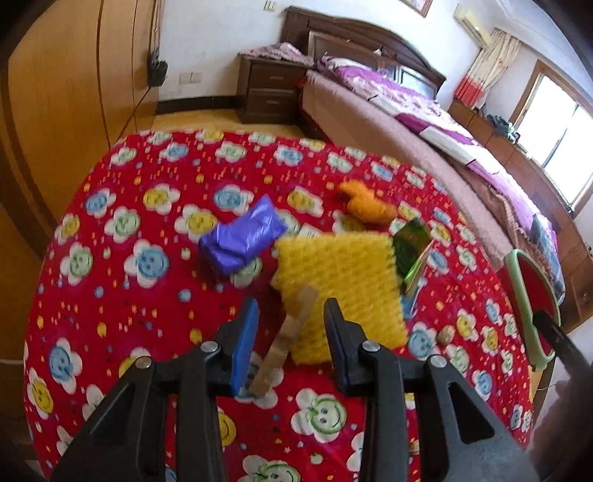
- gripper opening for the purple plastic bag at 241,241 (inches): 1.3
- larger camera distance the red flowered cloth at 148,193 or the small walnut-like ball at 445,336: red flowered cloth
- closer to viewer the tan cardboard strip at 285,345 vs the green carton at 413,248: tan cardboard strip
